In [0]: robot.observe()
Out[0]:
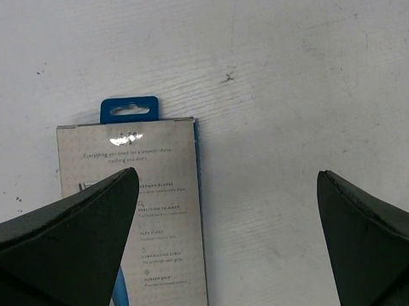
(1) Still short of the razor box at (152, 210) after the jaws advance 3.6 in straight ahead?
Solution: Nope.
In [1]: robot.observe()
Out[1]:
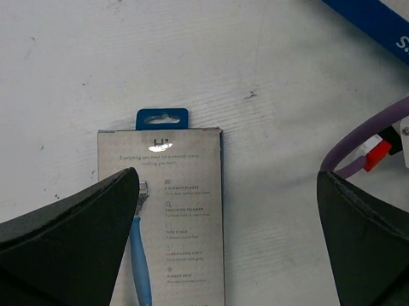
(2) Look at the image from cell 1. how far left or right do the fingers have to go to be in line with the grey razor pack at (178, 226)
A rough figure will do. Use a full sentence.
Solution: In the left-right direction, the grey razor pack at (178, 226) is displaced from the claw by 2 in to the left.
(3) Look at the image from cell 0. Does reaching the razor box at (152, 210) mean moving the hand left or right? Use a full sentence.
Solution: Relative to my fingers, the razor box at (152, 210) is on my left.
